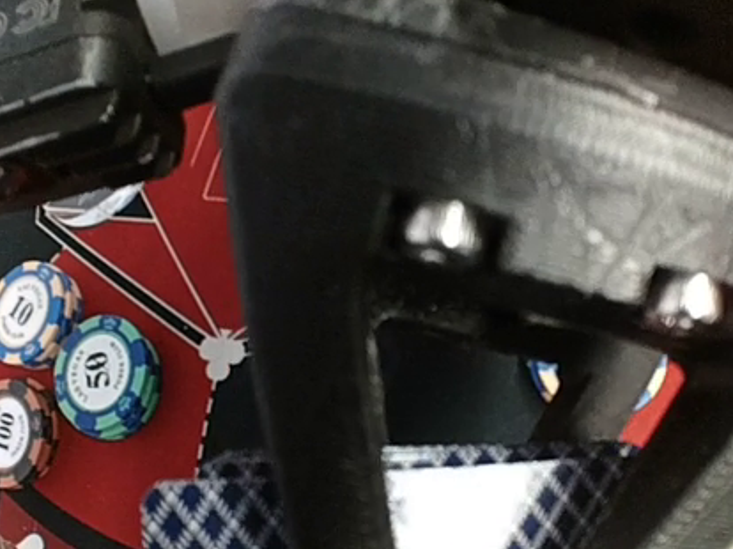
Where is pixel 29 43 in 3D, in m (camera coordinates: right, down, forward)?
(-0.048, -0.032, 0.071)

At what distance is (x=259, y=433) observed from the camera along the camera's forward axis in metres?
0.181

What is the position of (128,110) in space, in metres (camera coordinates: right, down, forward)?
(-0.037, -0.025, 0.085)

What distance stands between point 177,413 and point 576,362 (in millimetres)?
139

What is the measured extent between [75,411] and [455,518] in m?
0.167

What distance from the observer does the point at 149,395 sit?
18.7 cm

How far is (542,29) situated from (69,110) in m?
0.067

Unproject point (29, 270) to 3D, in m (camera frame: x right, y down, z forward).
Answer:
(-0.130, -0.003, 0.206)

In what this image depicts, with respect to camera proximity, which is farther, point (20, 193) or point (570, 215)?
point (20, 193)

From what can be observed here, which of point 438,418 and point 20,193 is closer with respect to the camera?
point 20,193

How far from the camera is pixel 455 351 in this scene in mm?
179

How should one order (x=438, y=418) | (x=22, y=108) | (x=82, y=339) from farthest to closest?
(x=82, y=339)
(x=438, y=418)
(x=22, y=108)

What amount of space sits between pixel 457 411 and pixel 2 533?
176 millimetres

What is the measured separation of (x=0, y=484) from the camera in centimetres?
18.0

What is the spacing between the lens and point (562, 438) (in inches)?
3.71

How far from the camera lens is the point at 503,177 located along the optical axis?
4.3cm

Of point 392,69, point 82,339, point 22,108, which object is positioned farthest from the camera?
point 82,339

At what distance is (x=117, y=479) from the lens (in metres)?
0.184

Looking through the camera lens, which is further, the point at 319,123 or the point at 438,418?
the point at 438,418

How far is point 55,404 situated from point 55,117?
0.510 ft

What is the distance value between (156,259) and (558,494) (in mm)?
184

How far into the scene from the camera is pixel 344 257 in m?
0.045

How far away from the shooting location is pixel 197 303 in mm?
202
